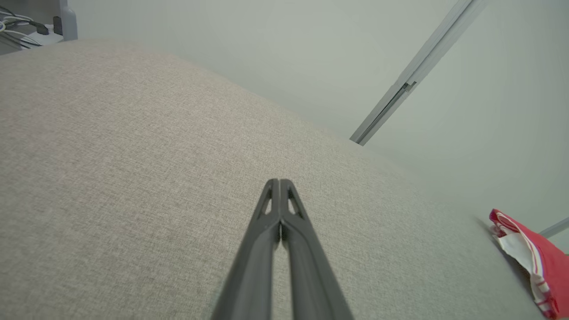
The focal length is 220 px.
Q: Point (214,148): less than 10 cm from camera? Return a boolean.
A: False
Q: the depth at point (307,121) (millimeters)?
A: 427 mm.
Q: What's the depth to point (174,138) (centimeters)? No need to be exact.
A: 23 cm.
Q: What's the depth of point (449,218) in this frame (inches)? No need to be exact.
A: 15 in.
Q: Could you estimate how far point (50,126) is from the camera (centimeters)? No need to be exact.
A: 18 cm.
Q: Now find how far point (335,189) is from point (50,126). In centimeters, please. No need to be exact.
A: 29 cm.
